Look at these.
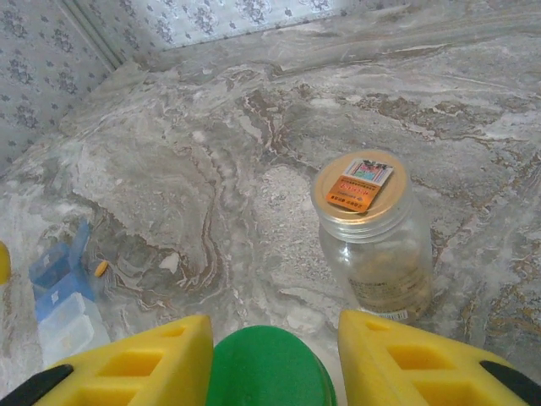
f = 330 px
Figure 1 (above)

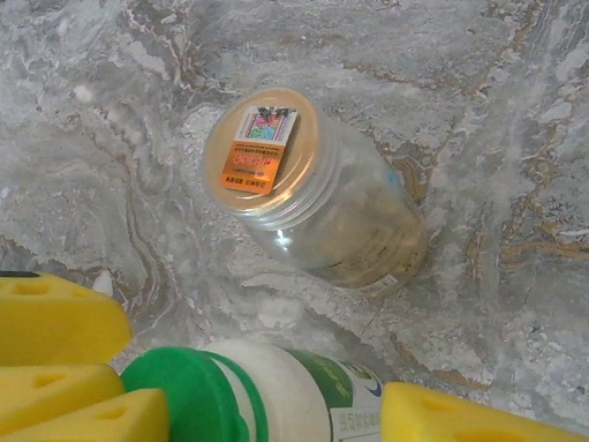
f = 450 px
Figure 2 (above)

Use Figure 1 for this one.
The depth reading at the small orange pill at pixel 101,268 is 0.308 meters.
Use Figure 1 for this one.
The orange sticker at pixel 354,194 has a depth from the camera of 0.128 meters.
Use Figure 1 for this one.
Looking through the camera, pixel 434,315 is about 0.179 meters away.
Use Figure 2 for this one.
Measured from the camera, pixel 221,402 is 0.090 meters away.
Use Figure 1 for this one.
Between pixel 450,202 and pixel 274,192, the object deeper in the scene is pixel 274,192.
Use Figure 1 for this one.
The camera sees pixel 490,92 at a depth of 0.266 meters.
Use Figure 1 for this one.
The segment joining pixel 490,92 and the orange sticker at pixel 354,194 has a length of 0.219 meters.
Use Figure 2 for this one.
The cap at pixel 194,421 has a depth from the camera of 0.091 meters.
